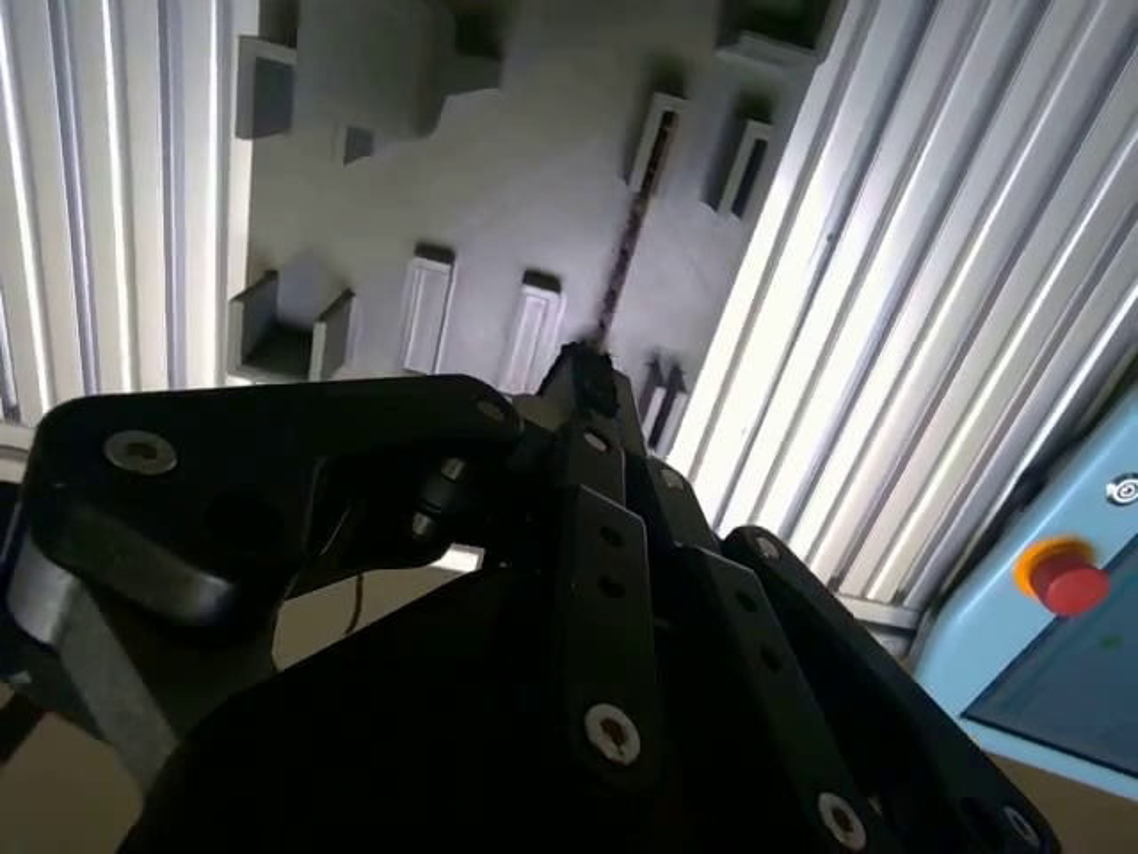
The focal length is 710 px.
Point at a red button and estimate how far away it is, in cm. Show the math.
Location: (1069, 586)
Opposite edges: (1046, 605), (1087, 565)
Apparent size = √((1087 - 1046)² + (605 - 565)²) = 57 px
Physical size ≈ 2.6 cm
Depth = focal length × physical size / apparent size = 710 × 2.6 / 57 = 32.4 cm
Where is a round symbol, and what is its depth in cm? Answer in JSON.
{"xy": [1124, 488], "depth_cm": 32.0}
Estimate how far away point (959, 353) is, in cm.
32.6
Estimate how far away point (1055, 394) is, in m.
0.334
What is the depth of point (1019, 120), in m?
0.280
